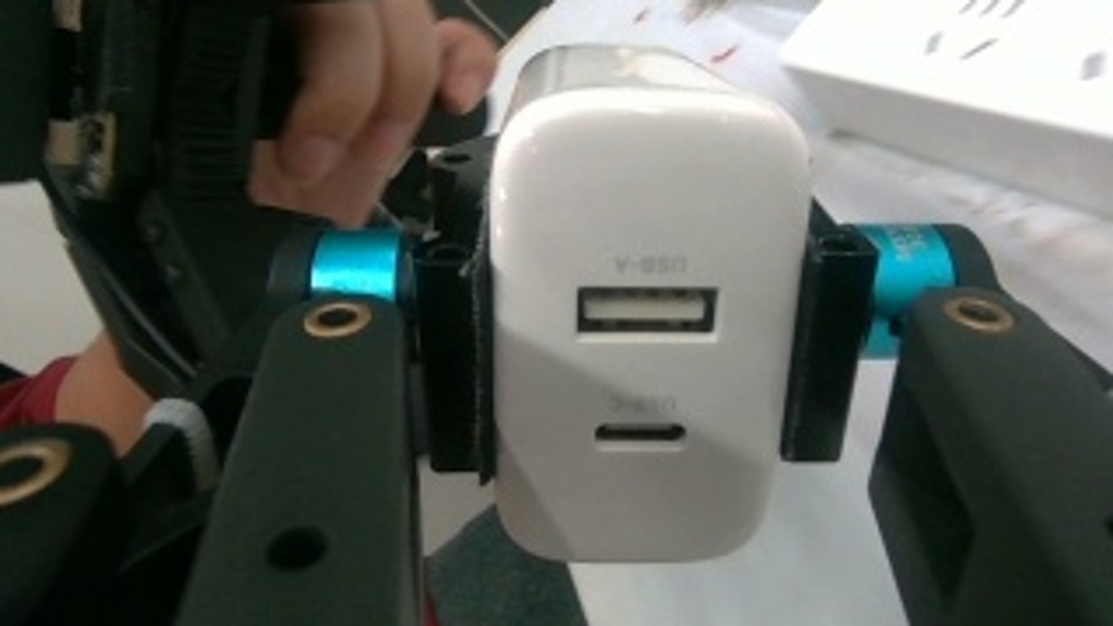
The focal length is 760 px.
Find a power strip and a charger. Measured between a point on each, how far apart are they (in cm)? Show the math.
Power strip: at (1104, 43), depth ≈ 15.9 cm
Charger: at (652, 292), depth ≈ 8.6 cm
Gap across the image ≈ 11.5 cm
Depth gap = 15.9 - 8.6 = 7.3 cm
Straight-line distance = √(gap across the image² + depth gap²) = √(11.5² + 7.3²) = 13.6 cm
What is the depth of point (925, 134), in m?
0.200
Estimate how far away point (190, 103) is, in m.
0.150
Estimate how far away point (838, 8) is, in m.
0.234
